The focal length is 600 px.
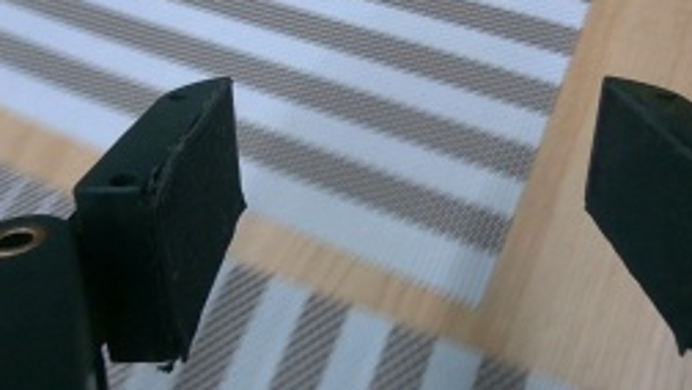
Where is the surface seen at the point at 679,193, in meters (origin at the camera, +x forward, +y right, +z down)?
(0.082, 0.047, 0.000)

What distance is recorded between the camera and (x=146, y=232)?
77mm

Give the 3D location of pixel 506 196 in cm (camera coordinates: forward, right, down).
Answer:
(16.3, 4.5, 0.0)

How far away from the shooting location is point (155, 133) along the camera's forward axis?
0.089m

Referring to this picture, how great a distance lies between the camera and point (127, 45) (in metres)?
0.204

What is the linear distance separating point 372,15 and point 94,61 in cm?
9.6

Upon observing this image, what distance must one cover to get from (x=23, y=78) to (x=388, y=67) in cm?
12.4

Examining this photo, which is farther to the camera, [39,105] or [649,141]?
[39,105]

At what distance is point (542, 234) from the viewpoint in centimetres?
15.7

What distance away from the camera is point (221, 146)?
10.0 cm

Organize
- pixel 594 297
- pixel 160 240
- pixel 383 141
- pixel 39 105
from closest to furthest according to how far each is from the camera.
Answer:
1. pixel 160 240
2. pixel 594 297
3. pixel 383 141
4. pixel 39 105

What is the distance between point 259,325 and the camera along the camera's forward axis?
15.8 centimetres

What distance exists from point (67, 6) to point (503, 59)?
157 mm

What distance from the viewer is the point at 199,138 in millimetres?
91

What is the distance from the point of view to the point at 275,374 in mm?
152

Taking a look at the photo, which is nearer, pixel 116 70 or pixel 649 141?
pixel 649 141

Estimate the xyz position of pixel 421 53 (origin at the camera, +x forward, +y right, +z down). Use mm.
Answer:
(186, 24, -45)

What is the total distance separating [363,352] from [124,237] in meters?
0.087

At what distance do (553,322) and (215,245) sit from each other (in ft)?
0.297

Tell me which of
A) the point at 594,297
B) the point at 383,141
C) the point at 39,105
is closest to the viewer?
the point at 594,297

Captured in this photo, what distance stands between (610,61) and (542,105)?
0.027 metres

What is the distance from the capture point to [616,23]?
0.589 feet

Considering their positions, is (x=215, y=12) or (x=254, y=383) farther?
(x=215, y=12)
